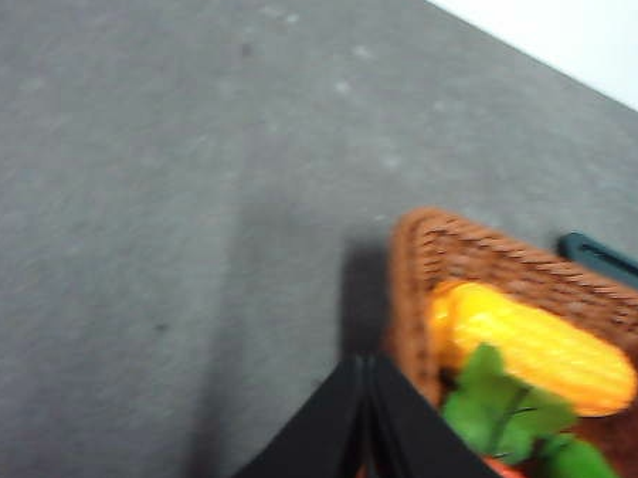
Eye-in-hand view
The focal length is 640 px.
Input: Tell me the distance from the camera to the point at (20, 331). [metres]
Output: The camera is 0.260 m from the point at (20, 331).
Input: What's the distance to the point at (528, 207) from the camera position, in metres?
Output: 0.508 m from the camera.
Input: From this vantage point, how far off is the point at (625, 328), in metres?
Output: Depth: 0.360 m.
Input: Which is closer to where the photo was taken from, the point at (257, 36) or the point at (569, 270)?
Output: That's the point at (569, 270).
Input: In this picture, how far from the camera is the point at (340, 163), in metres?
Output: Estimated at 0.431 m.
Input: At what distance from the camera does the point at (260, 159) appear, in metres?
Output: Maybe 0.396 m.
